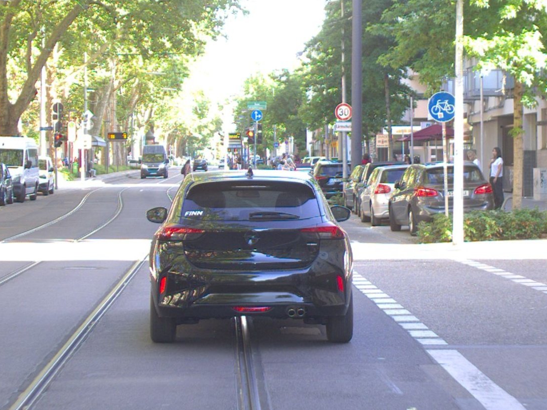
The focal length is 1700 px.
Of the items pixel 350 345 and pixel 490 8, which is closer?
pixel 350 345

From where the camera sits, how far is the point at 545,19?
108 feet

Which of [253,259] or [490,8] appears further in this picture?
[490,8]

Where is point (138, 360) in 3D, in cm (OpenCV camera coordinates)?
(-104, 119, 1313)

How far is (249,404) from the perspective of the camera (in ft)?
35.5

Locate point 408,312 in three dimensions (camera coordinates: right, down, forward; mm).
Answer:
(1352, 1075, 17109)

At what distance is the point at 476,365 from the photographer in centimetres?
1309

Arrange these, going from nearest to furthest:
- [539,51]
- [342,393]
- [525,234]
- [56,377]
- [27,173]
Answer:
[342,393]
[56,377]
[539,51]
[525,234]
[27,173]

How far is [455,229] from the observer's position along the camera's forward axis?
34.4 m

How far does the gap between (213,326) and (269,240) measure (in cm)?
100

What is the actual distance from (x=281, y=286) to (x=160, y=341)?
1.51 metres

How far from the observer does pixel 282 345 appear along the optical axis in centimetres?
1416

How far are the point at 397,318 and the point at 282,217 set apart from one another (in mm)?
3439

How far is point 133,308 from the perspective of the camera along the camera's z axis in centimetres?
1783

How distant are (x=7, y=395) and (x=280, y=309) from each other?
2770mm

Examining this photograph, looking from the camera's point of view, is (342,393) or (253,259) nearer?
(342,393)

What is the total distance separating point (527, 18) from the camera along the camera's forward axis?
108 ft

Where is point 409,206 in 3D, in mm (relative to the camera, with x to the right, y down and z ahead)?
(3093, 37, 38920)

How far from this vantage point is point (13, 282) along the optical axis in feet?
71.5

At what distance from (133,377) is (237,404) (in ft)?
4.61

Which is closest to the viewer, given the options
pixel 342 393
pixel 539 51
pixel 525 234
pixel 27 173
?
pixel 342 393

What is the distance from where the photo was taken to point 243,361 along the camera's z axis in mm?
13266

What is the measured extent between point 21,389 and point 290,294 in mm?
2617
